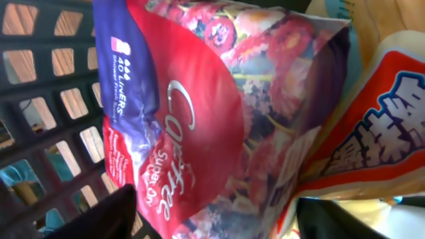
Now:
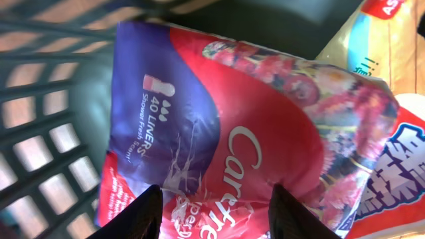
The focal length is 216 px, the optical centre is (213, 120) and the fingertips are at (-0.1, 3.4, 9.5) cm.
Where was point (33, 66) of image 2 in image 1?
[76, 15]
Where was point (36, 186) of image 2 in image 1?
[75, 133]
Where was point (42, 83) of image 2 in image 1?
[84, 35]
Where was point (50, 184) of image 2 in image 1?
[87, 134]
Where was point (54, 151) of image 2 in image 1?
[92, 104]
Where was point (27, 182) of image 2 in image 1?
[65, 129]
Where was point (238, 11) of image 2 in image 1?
out of view
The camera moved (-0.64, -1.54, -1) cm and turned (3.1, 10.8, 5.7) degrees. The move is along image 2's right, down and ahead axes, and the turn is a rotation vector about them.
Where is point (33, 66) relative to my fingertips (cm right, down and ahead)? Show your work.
Same point in image 1: (76, 15)
Lens distortion: small
Corrected for the turn = (76, 15) rotated by (-3.1, -10.8, -5.7) degrees = (4, 32)
Shift in y = 32 − 66 = -34 px
Pixels from centre = 32 − 120 = -88 px
Depth = (focal length × move down − pixels from centre × move ahead) / shift = (216 × (-1.54) − (-88) × (-1)) / (-34) = (-332.64 − 88) / (-34) = -420.64 / (-34) = 12.4 cm
Right of the camera ≈ -10.5 cm
Down from the camera ≈ -3.1 cm
From the fingertips = (right, down, depth) − fingertips = (-10.5, -3.1, 12.4) − (-0.1, 3.4, 9.5) = (-10.4, -6.5, 2.9) cm
Is that point where the fingertips would close? no
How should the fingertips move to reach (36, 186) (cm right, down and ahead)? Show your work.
Same point in image 1: (75, 133)
Lens distortion: small
Corrected for the turn = (75, 133) rotated by (-3.1, -10.8, -5.7) degrees = (11, 166)
Shift in x = 11 − 36 = -25 px
Pixels from centre = 11 − 213 = -202 px
Depth = (focal length × move right − pixels from centre × move ahead) / shift = (216 × (-0.64) − (-202) × (-1)) / (-25) = (-138.24 − 202) / (-25) = -340.24 / (-25) = 13.6 cm
Right of the camera ≈ -11.3 cm
Down from the camera ≈ 4.2 cm
From the fingertips = (right, down, depth) − fingertips = (-11.3, 4.2, 13.6) − (-0.1, 3.4, 9.5) = (-11.2, 0.8, 4.1) cm
Is that point where the fingertips would close? no
